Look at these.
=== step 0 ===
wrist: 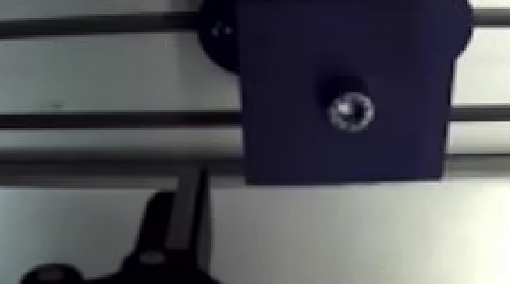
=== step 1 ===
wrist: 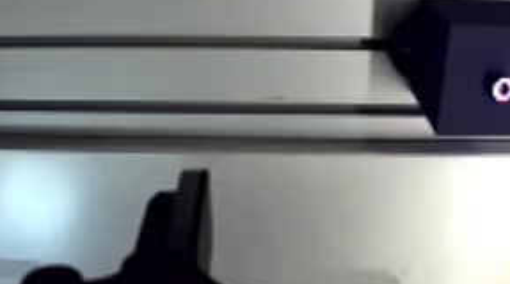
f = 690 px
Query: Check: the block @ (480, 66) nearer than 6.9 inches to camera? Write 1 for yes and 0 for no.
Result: 0
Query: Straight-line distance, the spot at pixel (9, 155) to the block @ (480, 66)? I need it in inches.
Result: 13.4
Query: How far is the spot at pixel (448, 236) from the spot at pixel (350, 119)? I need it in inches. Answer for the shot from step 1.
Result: 5.3
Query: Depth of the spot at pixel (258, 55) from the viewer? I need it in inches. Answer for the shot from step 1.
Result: 18.6
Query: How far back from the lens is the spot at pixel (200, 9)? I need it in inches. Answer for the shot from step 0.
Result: 11.4
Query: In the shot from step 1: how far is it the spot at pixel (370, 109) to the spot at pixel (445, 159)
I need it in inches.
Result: 2.8
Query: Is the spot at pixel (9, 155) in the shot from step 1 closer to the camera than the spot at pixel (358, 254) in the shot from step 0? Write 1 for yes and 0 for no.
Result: 0
